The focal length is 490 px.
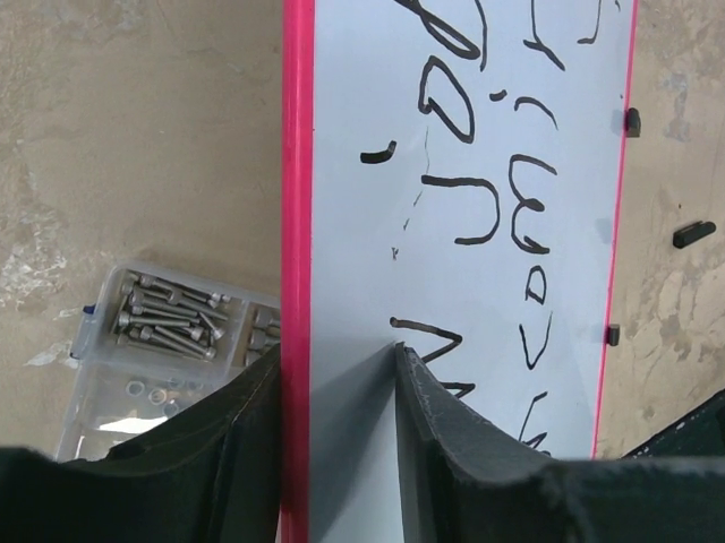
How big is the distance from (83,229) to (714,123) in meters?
0.485

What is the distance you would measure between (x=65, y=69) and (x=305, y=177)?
207 mm

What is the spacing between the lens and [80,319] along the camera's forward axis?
9.74 inches

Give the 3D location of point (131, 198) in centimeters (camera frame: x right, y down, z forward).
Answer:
(-12.4, -3.9, 26.3)

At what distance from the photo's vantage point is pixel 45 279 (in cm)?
25.2

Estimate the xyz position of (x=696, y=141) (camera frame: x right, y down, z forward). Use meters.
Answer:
(0.282, -0.109, 0.404)

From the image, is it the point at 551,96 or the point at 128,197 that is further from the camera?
the point at 128,197

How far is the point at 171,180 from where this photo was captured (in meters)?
0.268

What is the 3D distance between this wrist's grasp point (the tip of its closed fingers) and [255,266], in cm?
15.4

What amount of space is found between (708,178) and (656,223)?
7.1cm

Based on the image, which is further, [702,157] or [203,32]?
[702,157]

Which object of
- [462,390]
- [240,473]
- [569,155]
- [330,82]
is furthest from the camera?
[569,155]

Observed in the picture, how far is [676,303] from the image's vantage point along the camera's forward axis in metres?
0.415

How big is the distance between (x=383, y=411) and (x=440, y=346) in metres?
0.028

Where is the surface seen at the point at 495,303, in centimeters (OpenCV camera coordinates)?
(4.7, 1.1, 16.9)

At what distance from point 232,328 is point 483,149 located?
0.181m

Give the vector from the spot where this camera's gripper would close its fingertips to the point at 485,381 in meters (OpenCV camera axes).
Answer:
(0.050, 0.014, 0.023)

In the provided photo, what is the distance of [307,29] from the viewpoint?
111 mm

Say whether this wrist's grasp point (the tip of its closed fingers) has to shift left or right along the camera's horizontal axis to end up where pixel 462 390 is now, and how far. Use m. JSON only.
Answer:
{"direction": "right", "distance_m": 0.040}

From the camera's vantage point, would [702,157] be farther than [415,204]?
Yes

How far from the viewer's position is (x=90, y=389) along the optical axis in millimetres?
262

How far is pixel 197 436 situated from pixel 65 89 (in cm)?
24.0

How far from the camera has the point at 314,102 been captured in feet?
0.377

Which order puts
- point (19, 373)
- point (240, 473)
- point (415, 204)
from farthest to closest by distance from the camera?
point (19, 373)
point (415, 204)
point (240, 473)

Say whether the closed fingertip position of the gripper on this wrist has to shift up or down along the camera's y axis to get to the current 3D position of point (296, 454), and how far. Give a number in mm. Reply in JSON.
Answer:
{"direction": "down", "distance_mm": 20}

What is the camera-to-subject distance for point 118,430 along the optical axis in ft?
0.883

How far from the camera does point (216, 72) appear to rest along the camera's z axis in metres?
0.271
